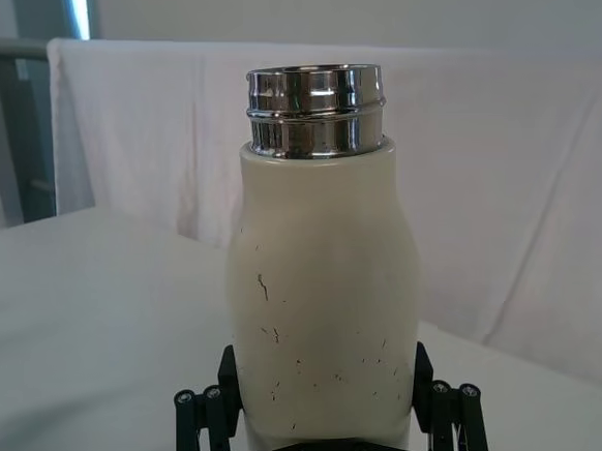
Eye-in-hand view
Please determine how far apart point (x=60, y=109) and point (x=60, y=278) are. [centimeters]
About 50.5 centimeters.
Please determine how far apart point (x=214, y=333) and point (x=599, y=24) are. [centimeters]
About 63.1 centimeters.
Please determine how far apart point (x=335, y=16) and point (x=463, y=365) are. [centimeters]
About 62.2 centimeters.
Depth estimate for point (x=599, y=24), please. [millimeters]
The depth is 530 millimeters.
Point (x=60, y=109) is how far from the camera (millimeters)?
Close to 870 millimeters.
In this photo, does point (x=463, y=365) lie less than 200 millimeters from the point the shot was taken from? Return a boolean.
false
